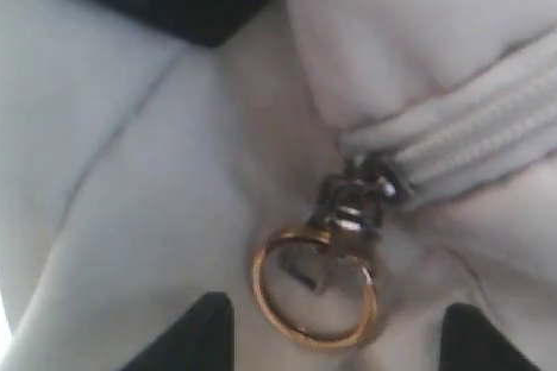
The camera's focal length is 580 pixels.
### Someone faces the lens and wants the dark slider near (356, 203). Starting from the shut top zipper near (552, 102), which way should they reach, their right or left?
right

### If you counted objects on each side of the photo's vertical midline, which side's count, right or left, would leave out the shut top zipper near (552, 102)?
left

